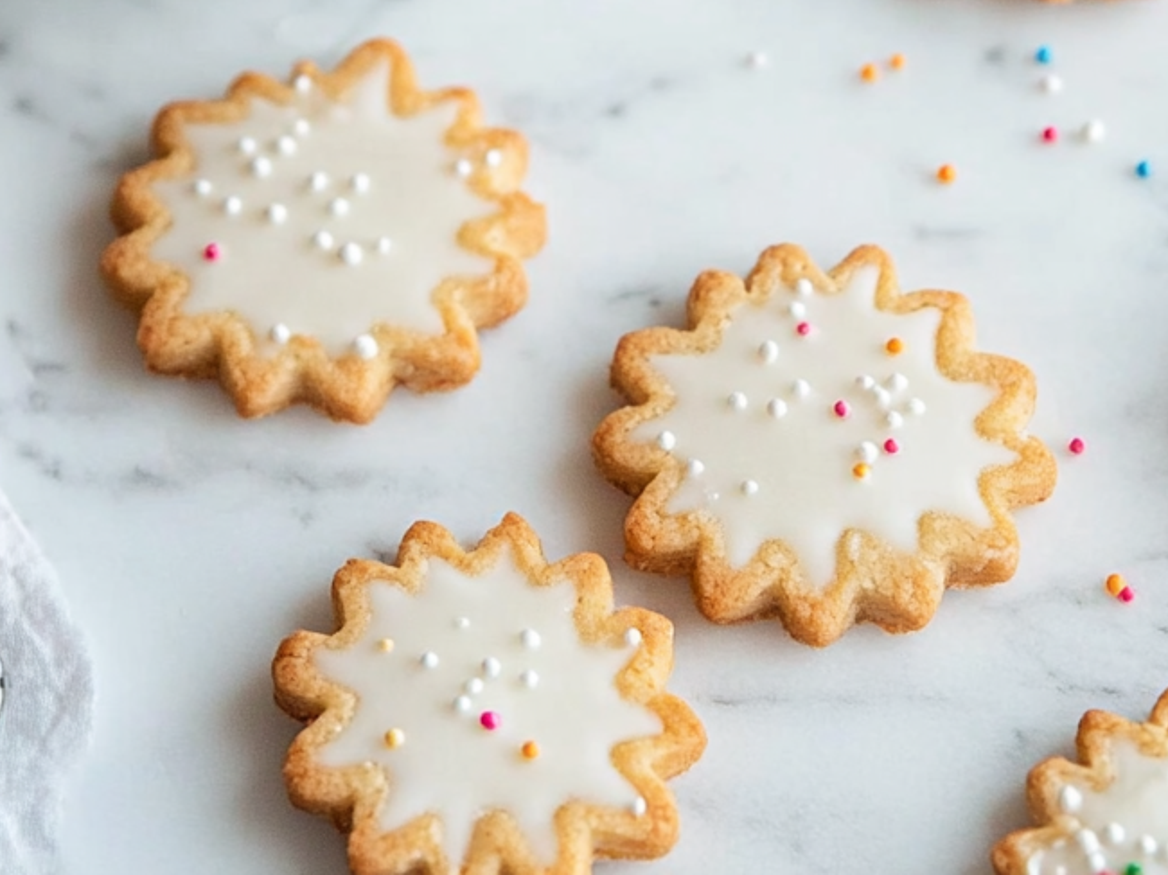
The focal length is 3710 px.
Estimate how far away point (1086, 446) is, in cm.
47.7
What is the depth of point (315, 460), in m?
0.474
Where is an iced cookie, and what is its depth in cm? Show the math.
Pixel: (822, 448)
Opposite edges: (604, 421), (1052, 480)
Size in the image = √((1052 − 604)² + (480 − 421)²) = 452 px
Real size ≈ 5.7 cm
Distance = focal length × real size / size in the image = 3710 × 5.7 / 452 = 46.8 cm
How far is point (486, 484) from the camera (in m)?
0.474
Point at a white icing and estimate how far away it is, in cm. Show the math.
Pixel: (816, 444)
Opposite edges: (640, 426), (1012, 453)
Size in the image = √((1012 − 640)² + (453 − 426)²) = 373 px
Real size ≈ 4.7 cm
Distance = focal length × real size / size in the image = 3710 × 4.7 / 373 = 46.7 cm
